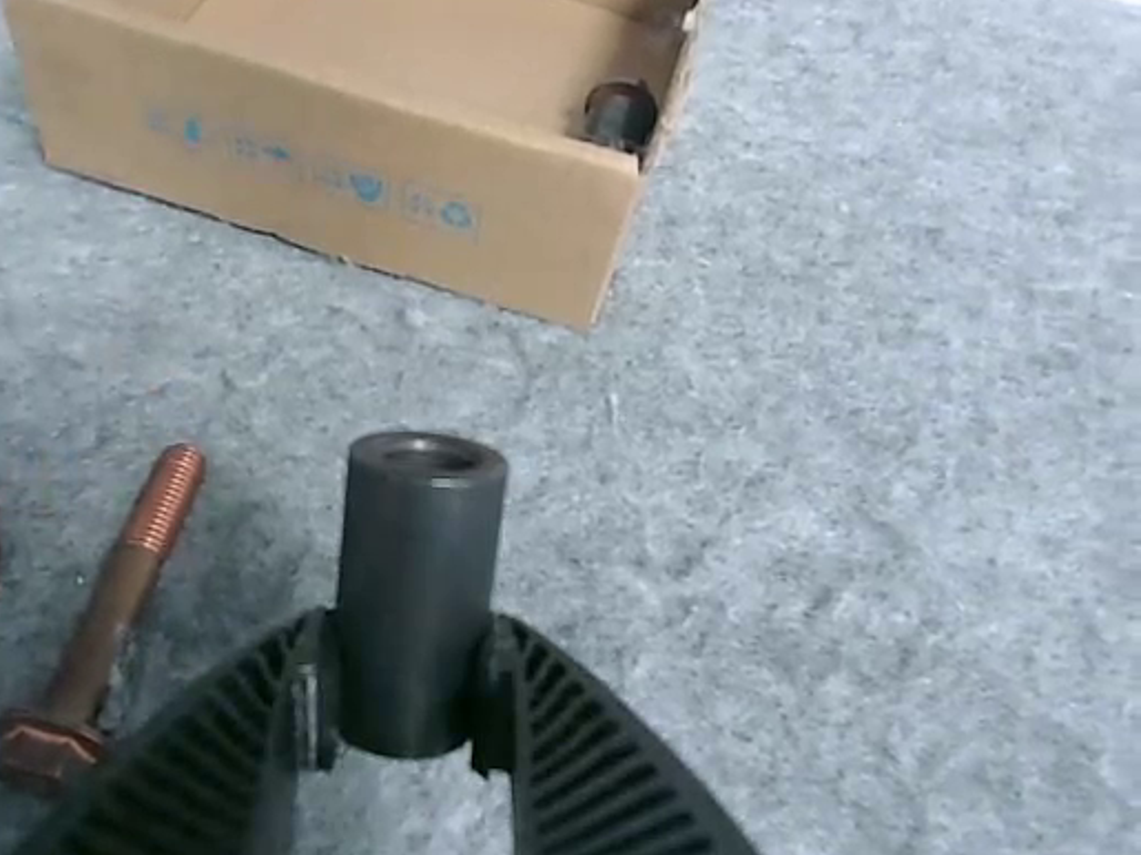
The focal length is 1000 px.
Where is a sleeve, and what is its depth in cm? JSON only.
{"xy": [419, 548], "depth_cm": 10.9}
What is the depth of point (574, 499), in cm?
21.9
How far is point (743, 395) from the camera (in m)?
0.24
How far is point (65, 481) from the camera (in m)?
0.21
